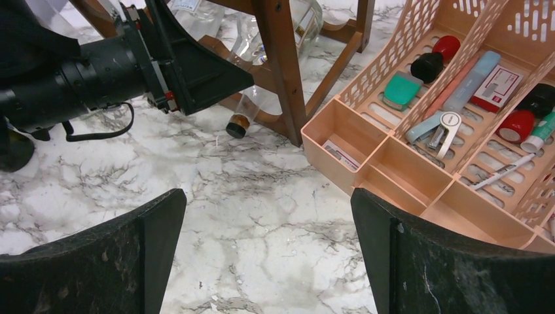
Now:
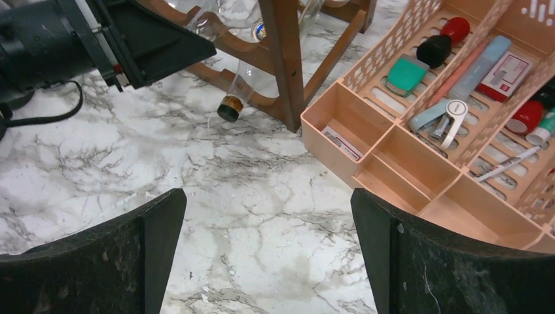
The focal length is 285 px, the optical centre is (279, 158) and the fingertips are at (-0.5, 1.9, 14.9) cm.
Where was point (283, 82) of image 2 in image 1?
[284, 99]
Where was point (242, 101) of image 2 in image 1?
[249, 118]
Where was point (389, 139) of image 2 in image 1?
[385, 149]
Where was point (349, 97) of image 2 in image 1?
[347, 112]
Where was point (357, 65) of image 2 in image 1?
[352, 82]
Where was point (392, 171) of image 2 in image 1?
[389, 181]
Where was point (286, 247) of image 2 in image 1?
[291, 256]
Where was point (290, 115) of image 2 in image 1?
[293, 130]
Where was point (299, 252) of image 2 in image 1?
[303, 261]
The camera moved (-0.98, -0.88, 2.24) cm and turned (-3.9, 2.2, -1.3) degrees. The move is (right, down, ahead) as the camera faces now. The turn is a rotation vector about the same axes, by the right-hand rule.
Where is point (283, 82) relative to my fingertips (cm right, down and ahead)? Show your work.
In image 1: (284, 99)
Lens distortion: small
With the camera's turn undone = (284, 99) rotated by (3.9, -2.2, 1.3) degrees = (275, 78)
Parallax in x = 275 - 283 = -8 px, too small to triangulate
Depth ~ 29.9 cm
Right of the camera = (x - centre x) * depth / focal length = (283 - 279) * 29.9 / 285 = 0.4 cm
Down from the camera = (y - centre y) * depth / focal length = (82 - 158) * 29.9 / 285 = -8.0 cm
Offset = (right, down, depth) - fingertips = (0.4, -8.0, 29.9) - (-0.5, 1.9, 14.9) = (0.9, -9.9, 15.0) cm
Between the fingers? no
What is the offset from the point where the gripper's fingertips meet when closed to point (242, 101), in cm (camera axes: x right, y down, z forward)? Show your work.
In image 1: (249, 118)
Lens distortion: small
With the camera's turn undone = (249, 118) rotated by (3.9, -2.2, 1.3) degrees = (239, 97)
Parallax in y = 97 - 101 = -4 px, too small to triangulate
Depth ~ 37.4 cm
Right of the camera = (x - centre x) * depth / focal length = (242 - 279) * 37.4 / 285 = -4.9 cm
Down from the camera = (y - centre y) * depth / focal length = (101 - 158) * 37.4 / 285 = -7.5 cm
Offset = (right, down, depth) - fingertips = (-4.9, -7.5, 37.4) - (-0.5, 1.9, 14.9) = (-4.4, -9.4, 22.5) cm
Between the fingers? no
